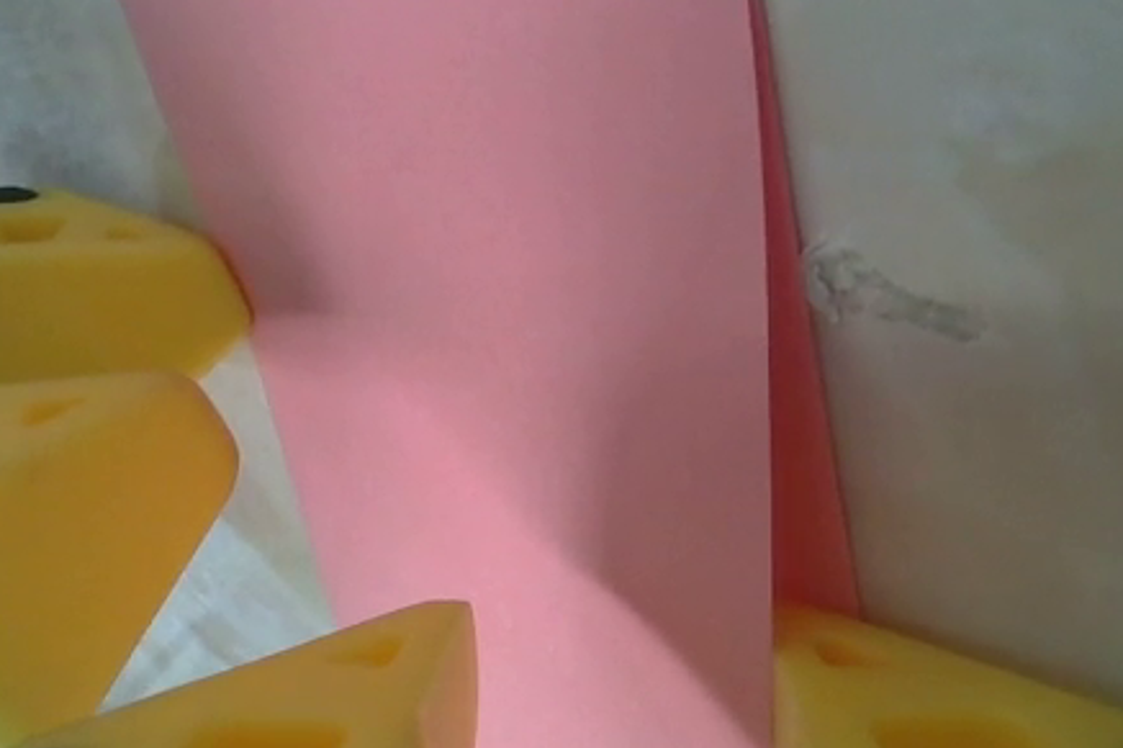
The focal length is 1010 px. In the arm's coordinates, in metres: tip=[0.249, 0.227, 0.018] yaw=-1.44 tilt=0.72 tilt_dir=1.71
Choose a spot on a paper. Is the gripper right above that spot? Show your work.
Paper: at (504, 101)
Going straight down, the gripper lands at: (675, 590)
Gap right in the image ~ -0.019 m
Gap up in the image ~ 0.046 m
Image right, in the arm's axes = (cos(yaw), sin(yaw)) = (cos(-1.44), sin(-1.44)) = (0.130, -0.991)
Image up, in the arm's axes = (-sin(yaw), cos(yaw)) = (0.991, 0.130)
Move = gap right * image right + gap up * image up = -0.019 * (0.130, -0.991) + 0.046 * (0.991, 0.130) = (0.043, 0.025) m
New position = tip + move = (0.249, 0.227) + (0.043, 0.025) = (0.292, 0.252) m
Distance to move = sqrt(0.043**2 + 0.025**2) = 0.050 m
Lined up (within 0.02 m)? 0.050 >= 0.02, so no
